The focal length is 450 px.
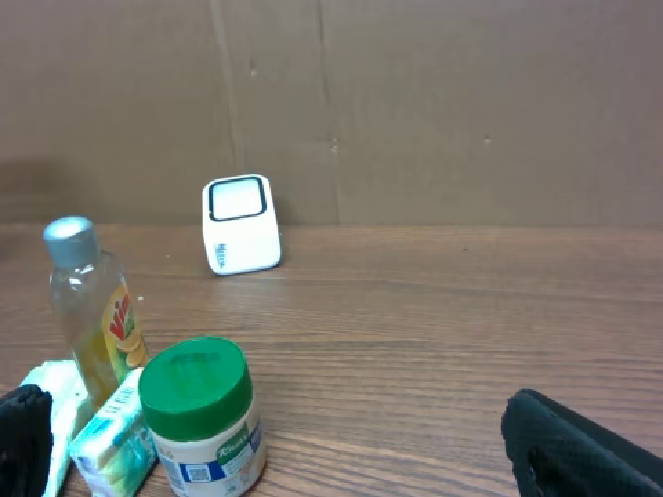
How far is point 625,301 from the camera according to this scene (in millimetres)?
440

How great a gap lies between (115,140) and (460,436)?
0.650m

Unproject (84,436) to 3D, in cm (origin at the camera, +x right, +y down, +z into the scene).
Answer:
(-15.3, 11.7, 26.5)

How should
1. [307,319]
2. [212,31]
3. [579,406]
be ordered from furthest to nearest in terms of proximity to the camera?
[212,31], [307,319], [579,406]

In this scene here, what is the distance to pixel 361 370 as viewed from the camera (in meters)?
0.378

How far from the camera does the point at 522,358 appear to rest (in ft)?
1.242

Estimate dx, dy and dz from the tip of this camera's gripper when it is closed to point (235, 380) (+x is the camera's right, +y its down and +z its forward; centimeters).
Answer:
(-4.7, 4.2, 16.0)

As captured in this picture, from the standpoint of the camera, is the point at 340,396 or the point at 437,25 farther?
the point at 437,25

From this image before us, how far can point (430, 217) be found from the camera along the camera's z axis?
2.052 ft

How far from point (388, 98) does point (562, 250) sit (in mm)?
273

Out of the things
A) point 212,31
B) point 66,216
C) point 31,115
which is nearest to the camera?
point 212,31

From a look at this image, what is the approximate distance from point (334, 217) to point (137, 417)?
0.427 m

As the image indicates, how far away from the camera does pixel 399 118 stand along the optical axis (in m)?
0.576

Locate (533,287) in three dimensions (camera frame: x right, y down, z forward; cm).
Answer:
(20.4, 4.0, 47.3)

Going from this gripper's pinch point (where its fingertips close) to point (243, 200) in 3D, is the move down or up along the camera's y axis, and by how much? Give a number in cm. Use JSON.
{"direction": "up", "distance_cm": 9.5}

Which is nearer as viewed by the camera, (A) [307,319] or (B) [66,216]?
(A) [307,319]

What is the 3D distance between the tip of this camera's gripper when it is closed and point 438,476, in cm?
23.3

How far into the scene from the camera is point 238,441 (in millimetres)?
260

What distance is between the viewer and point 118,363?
308 mm

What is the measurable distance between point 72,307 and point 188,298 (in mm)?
217

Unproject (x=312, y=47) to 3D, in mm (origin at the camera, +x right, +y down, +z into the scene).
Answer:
(-24, -253, 561)

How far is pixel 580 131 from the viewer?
21.19 inches

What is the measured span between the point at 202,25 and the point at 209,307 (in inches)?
14.77

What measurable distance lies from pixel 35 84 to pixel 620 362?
84.8cm

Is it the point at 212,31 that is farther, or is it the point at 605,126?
the point at 212,31

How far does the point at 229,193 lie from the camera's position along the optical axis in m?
0.571

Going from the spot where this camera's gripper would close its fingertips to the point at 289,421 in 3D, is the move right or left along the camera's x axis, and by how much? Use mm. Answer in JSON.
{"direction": "left", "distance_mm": 23}
